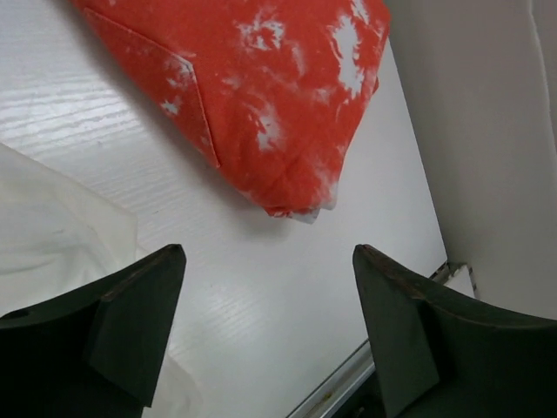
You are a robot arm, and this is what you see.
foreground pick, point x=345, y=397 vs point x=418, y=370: point x=418, y=370
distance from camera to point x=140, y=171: 24.6cm
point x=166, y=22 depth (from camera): 21.9cm
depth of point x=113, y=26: 21.4cm
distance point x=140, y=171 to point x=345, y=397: 29.1cm
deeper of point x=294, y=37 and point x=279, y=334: point x=279, y=334
